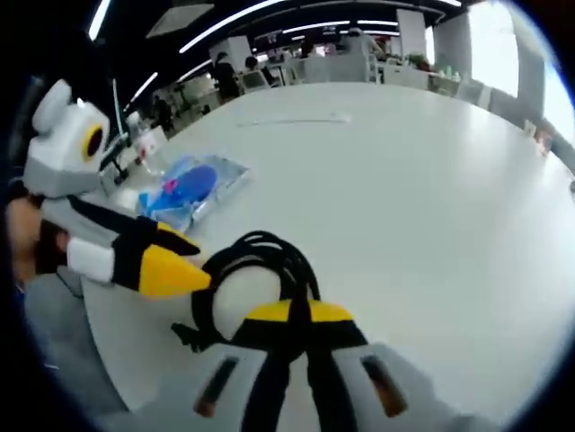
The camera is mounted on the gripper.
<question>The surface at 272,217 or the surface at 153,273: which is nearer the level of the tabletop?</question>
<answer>the surface at 272,217</answer>
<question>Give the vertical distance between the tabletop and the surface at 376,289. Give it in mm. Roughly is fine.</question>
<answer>0 millimeters</answer>
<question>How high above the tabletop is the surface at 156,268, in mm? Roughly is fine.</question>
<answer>76 millimeters</answer>
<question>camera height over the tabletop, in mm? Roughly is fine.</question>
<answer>137 millimeters</answer>
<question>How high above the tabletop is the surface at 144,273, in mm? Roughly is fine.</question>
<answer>78 millimeters</answer>
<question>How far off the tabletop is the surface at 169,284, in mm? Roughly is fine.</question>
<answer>65 millimeters</answer>
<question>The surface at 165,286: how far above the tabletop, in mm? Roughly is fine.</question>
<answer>66 millimeters</answer>
